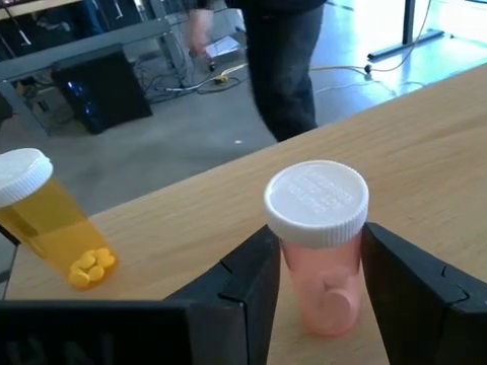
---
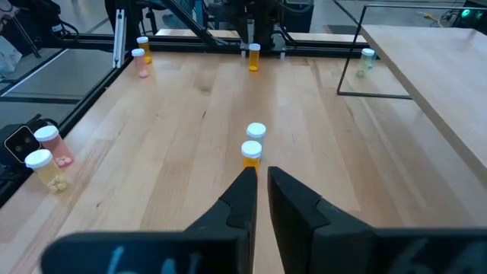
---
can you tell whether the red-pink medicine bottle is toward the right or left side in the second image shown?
left
